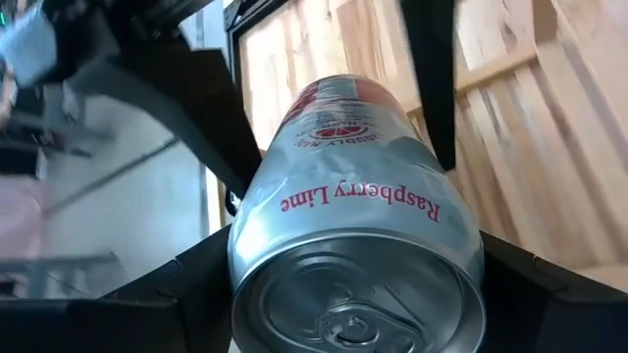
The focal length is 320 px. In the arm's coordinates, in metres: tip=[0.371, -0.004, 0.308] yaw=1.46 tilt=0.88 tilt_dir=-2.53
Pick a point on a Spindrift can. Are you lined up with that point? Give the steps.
Spindrift can: pixel (356, 263)
Where the gripper would land if lowered vertically: (345, 234)
Error right in the picture ≈ 0.026 m
Error up in the picture ≈ -0.010 m
Picture right, in the arm's axes = (cos(yaw), sin(yaw)) = (cos(1.46), sin(1.46)) = (0.111, 0.994)
Picture up, in the arm's axes = (-sin(yaw), cos(yaw)) = (-0.994, 0.111)
Move = error right * picture right + error up * picture up = 0.026 * (0.111, 0.994) + (-0.010) * (-0.994, 0.111) = (0.013, 0.025) m
Goal = tip + move = (0.371, -0.004) + (0.013, 0.025) = (0.384, 0.021) m
Distance to move = sqrt(0.013^2 + 0.025^2) = 0.028 m
Lined up (within 0.02 m)? 0.028 >= 0.02, so no
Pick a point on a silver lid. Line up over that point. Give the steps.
Silver lid: pixel (365, 294)
Where the gripper would land if lowered vertically: (345, 234)
Error right in the picture ≈ 0.024 m
Error up in the picture ≈ -0.016 m
Picture right, in the arm's axes = (cos(yaw), sin(yaw)) = (cos(1.46), sin(1.46)) = (0.111, 0.994)
Picture up, in the arm's axes = (-sin(yaw), cos(yaw)) = (-0.994, 0.111)
Move = error right * picture right + error up * picture up = 0.024 * (0.111, 0.994) + (-0.016) * (-0.994, 0.111) = (0.019, 0.022) m
Goal = tip + move = (0.371, -0.004) + (0.019, 0.022) = (0.390, 0.018) m
Distance to move = sqrt(0.019^2 + 0.022^2) = 0.029 m
Lined up to begin with (within 0.02 m)? 0.029 >= 0.02, so no
